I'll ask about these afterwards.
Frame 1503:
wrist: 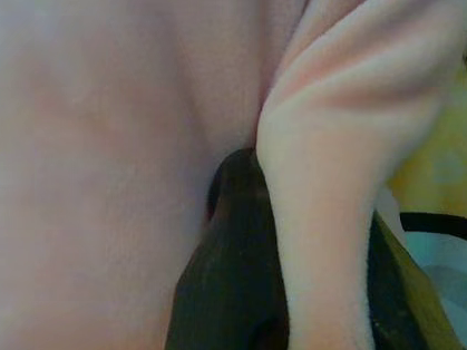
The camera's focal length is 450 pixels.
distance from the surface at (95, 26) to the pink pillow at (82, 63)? roughly 7 mm
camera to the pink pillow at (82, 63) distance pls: roughly 82 mm
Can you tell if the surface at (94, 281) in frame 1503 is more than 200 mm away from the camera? no
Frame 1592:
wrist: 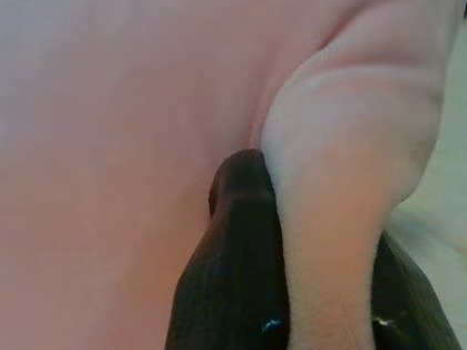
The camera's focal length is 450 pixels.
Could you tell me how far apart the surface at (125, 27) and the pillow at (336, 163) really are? roughly 73 mm
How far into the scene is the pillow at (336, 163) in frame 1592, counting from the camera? roughly 71 mm
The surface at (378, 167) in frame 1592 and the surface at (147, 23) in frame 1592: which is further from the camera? the surface at (147, 23) in frame 1592
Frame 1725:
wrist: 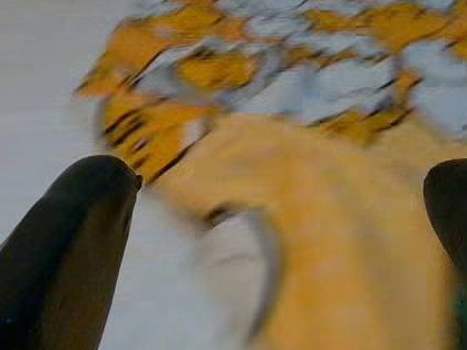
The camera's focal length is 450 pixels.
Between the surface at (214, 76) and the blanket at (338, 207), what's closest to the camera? the blanket at (338, 207)
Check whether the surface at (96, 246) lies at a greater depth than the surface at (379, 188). no
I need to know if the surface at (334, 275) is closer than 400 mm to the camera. yes
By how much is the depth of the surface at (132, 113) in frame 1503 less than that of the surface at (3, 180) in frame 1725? 310 mm
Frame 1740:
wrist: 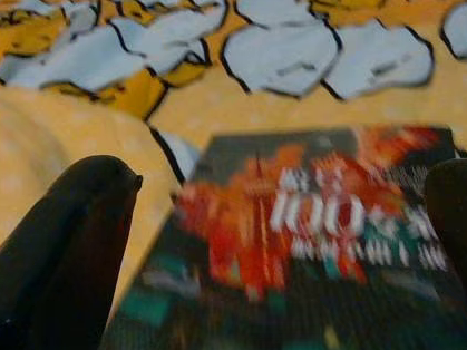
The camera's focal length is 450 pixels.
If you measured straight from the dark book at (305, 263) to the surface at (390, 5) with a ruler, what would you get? roughly 370 mm
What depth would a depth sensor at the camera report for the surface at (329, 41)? roughly 405 mm
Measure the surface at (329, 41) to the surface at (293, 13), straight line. roughly 78 mm
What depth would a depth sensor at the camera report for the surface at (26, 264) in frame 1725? roughly 64 mm
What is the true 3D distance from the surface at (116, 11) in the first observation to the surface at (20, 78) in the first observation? roughly 22 mm
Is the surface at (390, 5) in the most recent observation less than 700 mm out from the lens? yes
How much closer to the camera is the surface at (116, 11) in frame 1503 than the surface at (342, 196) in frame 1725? 215 mm
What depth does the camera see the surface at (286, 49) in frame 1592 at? roughly 110 mm
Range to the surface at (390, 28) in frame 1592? roughly 110 mm
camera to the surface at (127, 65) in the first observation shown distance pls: roughly 84 mm
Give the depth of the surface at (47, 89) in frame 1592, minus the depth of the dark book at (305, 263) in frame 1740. -82 mm
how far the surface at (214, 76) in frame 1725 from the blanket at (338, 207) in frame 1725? roughly 282 mm
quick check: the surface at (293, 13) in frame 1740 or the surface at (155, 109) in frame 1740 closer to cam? the surface at (155, 109) in frame 1740
